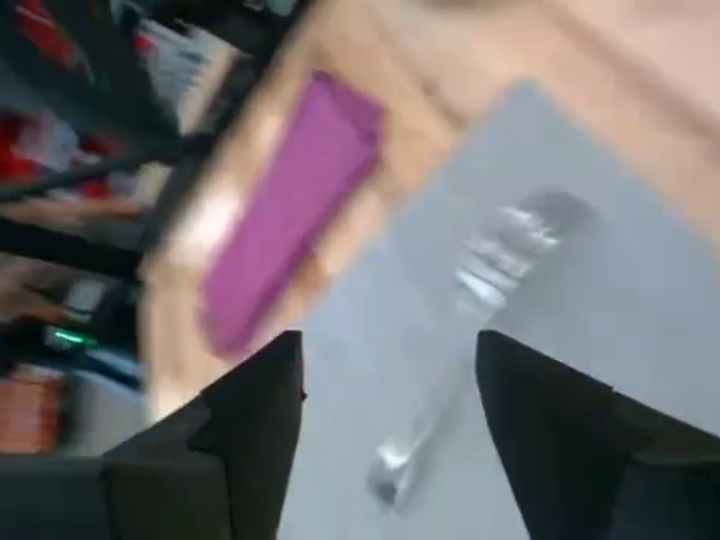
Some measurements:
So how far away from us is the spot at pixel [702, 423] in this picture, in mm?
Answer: 174 mm
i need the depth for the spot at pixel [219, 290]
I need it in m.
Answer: 0.461 m
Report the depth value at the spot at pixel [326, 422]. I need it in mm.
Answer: 315 mm
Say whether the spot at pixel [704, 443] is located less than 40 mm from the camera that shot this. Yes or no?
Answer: no
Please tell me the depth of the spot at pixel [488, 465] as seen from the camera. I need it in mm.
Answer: 228 mm
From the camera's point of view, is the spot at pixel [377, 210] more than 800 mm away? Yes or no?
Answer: no
